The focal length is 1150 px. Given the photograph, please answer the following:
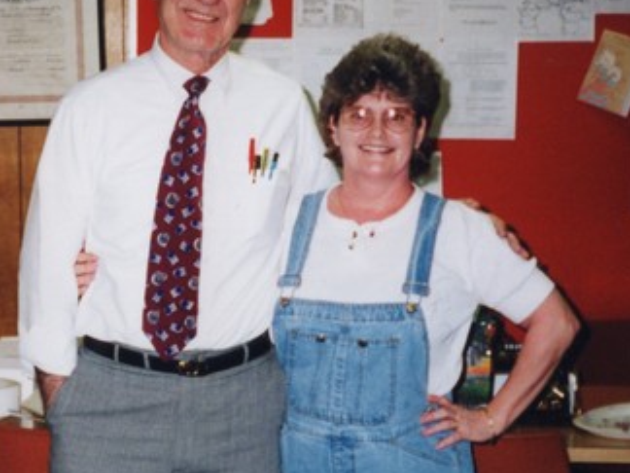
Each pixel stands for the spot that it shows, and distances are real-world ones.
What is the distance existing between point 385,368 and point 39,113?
88.8 inches

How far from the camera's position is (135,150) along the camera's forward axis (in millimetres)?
2181

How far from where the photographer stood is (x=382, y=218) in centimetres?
221

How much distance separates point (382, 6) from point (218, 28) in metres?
1.96

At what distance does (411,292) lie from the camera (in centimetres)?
214

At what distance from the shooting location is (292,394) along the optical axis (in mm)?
2185

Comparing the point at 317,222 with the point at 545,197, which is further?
the point at 545,197

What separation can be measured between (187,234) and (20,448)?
68 centimetres

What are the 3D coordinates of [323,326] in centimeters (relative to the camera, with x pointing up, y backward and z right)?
(-17, -216, 2)

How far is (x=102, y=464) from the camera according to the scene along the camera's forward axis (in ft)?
6.81

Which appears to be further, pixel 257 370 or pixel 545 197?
pixel 545 197

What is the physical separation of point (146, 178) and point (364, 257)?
1.43 ft

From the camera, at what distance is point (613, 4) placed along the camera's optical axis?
13.5ft

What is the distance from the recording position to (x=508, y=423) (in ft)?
7.50

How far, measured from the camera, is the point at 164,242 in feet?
6.99

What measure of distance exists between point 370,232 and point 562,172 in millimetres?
2084

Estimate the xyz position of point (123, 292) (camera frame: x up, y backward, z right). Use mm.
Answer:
(-104, -2131, -356)

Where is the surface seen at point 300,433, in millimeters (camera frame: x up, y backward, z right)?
(-369, -2166, -27)

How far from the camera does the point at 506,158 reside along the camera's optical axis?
412 cm

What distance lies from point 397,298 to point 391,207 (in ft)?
0.60
